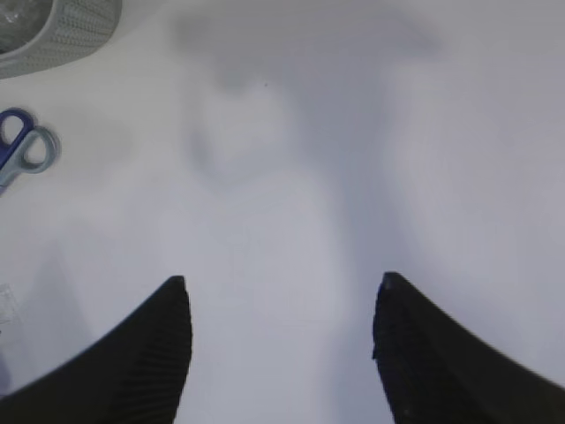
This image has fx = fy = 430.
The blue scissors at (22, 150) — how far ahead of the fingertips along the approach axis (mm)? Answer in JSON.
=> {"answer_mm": 220}
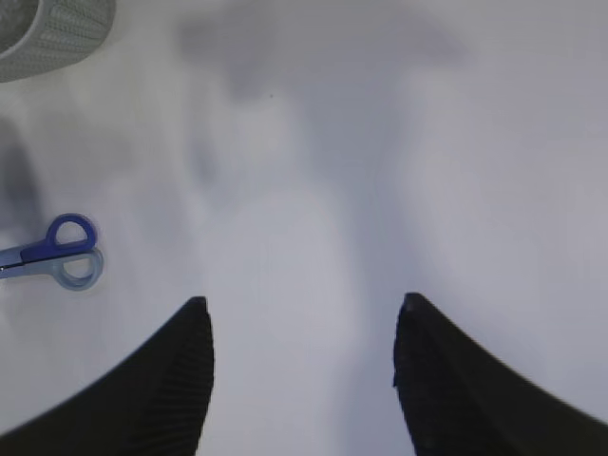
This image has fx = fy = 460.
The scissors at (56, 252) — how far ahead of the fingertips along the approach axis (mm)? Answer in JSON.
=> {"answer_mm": 186}
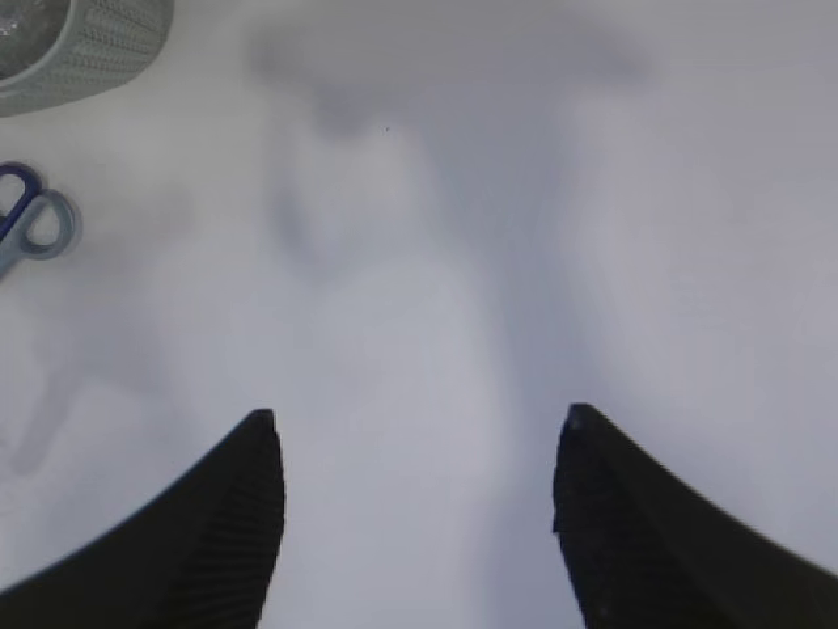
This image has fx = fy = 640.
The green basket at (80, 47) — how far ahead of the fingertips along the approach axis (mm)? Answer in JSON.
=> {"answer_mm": 149}
